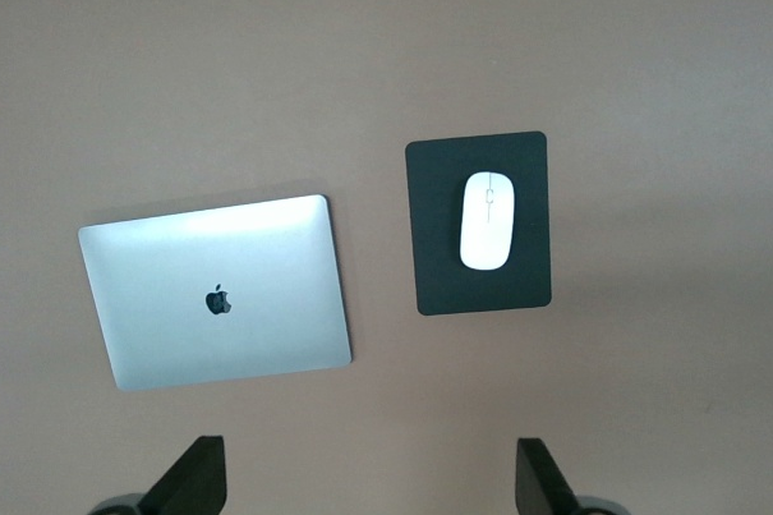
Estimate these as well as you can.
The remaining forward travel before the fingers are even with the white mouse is 16 in.
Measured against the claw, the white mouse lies right.
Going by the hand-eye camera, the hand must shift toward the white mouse up.
